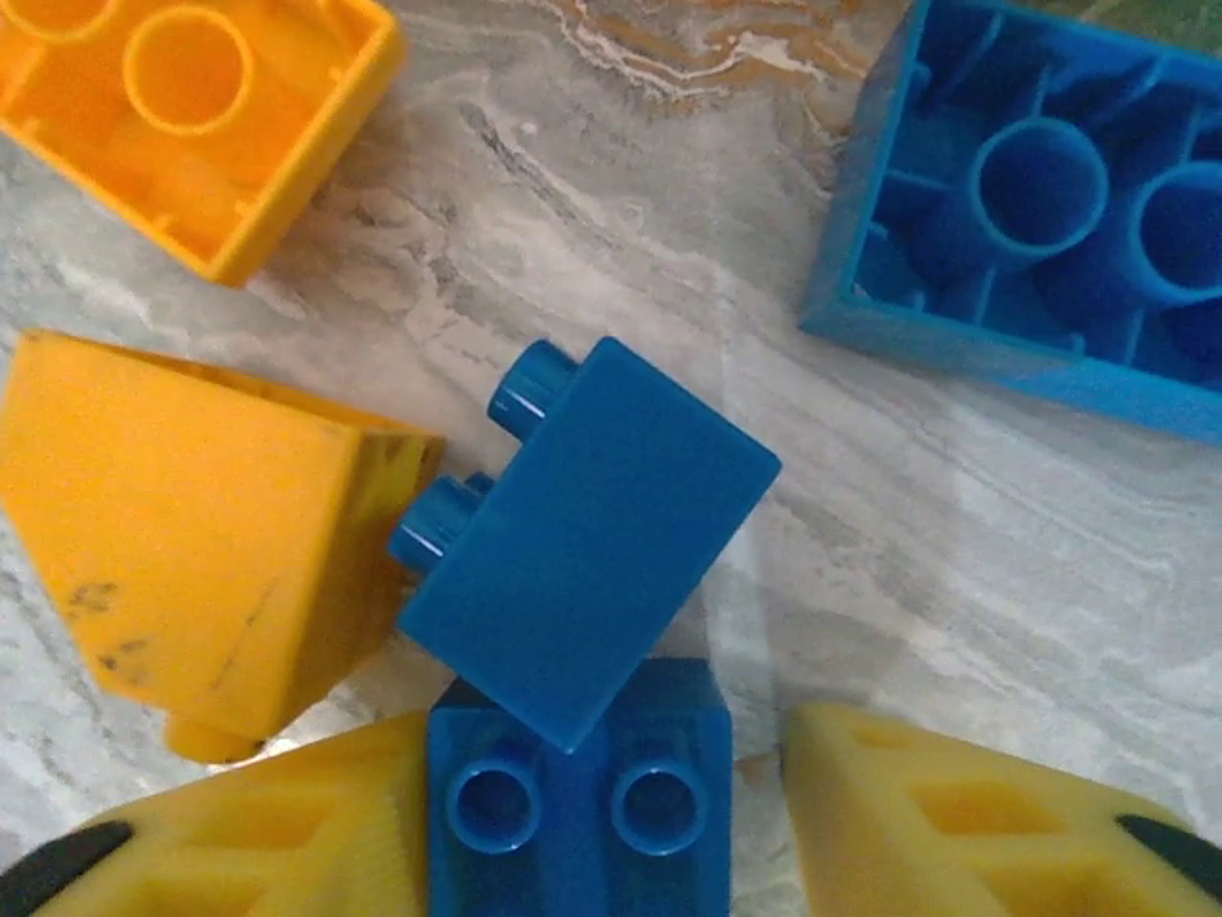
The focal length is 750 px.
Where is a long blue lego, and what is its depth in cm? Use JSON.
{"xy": [558, 564], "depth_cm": 6.4}
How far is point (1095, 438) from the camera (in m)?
0.09
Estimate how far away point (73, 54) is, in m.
0.07
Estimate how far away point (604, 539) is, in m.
0.06
